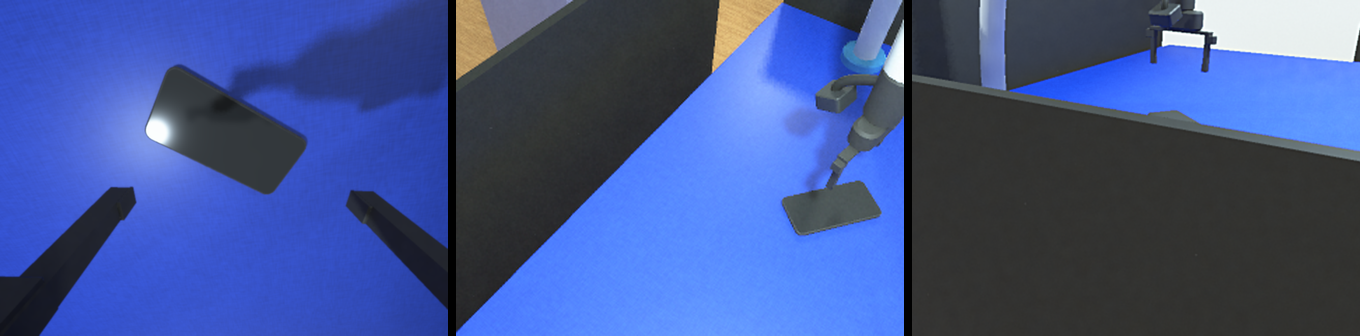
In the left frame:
Given the surface at column 376, row 44 and the surface at column 112, row 280, return the one closer to the camera.
the surface at column 376, row 44

Relative to the camera, is the phone seen at column 222, row 132 nearer than the surface at column 54, row 234? True or false?
true

How far away from the viewer does the surface at column 184, row 333 sit? Roughly is fine. Don't use digits.
thirty-five centimetres

Would you say the surface at column 176, row 173 lies more than 39 centimetres from where the camera is? True or false?
false

Is the surface at column 296, row 81 more in the foreground than the surface at column 178, row 276? True or false?
true

